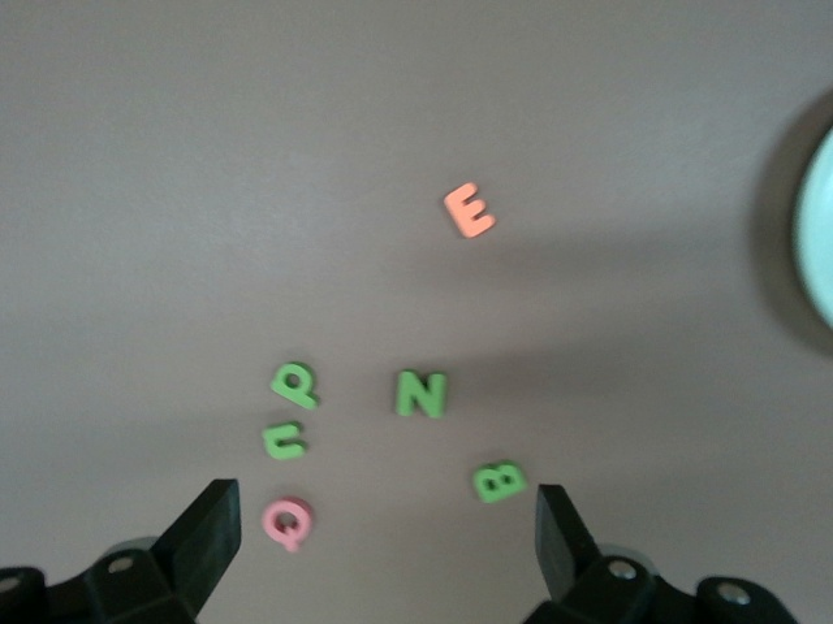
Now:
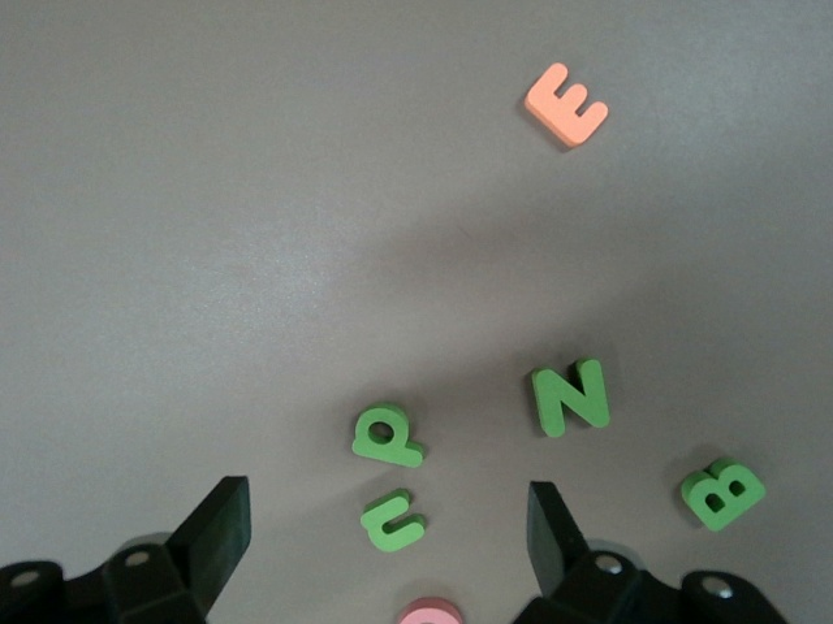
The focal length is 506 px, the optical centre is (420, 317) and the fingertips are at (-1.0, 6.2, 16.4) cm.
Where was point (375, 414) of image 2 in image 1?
[292, 368]
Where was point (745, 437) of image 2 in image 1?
[524, 450]
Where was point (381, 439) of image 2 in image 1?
[291, 385]
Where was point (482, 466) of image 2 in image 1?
[353, 421]
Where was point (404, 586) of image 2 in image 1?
[280, 485]
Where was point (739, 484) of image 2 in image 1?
[510, 477]
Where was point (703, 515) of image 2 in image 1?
[480, 491]
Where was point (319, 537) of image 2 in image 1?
[232, 437]
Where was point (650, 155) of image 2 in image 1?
[515, 257]
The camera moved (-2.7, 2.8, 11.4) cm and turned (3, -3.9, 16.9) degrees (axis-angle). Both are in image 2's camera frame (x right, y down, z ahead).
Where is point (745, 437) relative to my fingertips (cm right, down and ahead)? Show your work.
Match in image 1: (524, 450)
Lens distortion: small
Without the rotation = (524, 450) rotated by (-3, 3.9, -16.9) degrees = (601, 439)
Parallax in x = 601 - 745 = -144 px
Pixels from centre = 601 - 420 = 181 px
Depth = (focal length · move right - pixels from centre · move ahead) / parallax = (506 · (-2.7) - 181 · 11.4) / (-144) = (-1366.2 - 2063.4) / (-144) = -3429.6 / (-144) = 23.8 cm
Right of the camera = (x - centre x) · depth / focal length = (745 - 420) · 23.8 / 506 = 15.3 cm
Down from the camera = (y - centre y) · depth / focal length = (437 - 317) · 23.8 / 506 = 5.6 cm
Offset = (right, down, depth) - fingertips = (15.3, 5.6, 23.8) - (-1.0, 6.2, 16.4) = (16.3, -0.6, 7.4) cm
Would the fingertips close on that exact spot? no
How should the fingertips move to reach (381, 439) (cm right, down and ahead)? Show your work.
Match in image 1: (291, 385)
Lens distortion: small
Without the rotation = (291, 385) rotated by (-3, 3.9, -16.9) degrees = (354, 440)
Parallax in x = 354 - 381 = -27 px
Pixels from centre = 354 - 420 = -66 px
Depth = (focal length · move right - pixels from centre · move ahead) / parallax = (506 · (-2.7) - (-66) · 11.4) / (-27) = (-1366.2 - (-752.4)) / (-27) = -613.8 / (-27) = 22.7 cm
Right of the camera = (x - centre x) · depth / focal length = (381 - 420) · 22.7 / 506 = -1.7 cm
Down from the camera = (y - centre y) · depth / focal length = (439 - 317) · 22.7 / 506 = 5.5 cm
Offset = (right, down, depth) - fingertips = (-1.7, 5.5, 22.7) - (-1.0, 6.2, 16.4) = (-0.7, -0.7, 6.3) cm
Would the fingertips close on that exact spot? no
